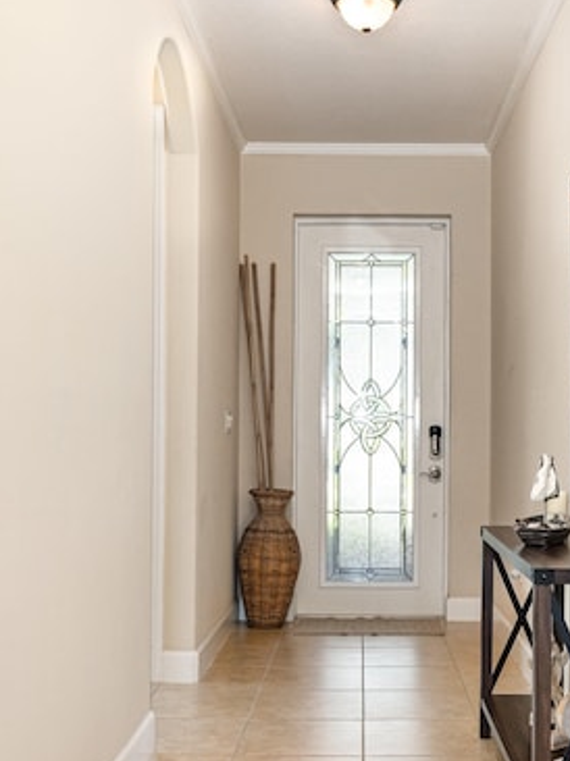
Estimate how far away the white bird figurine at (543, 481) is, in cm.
304.9
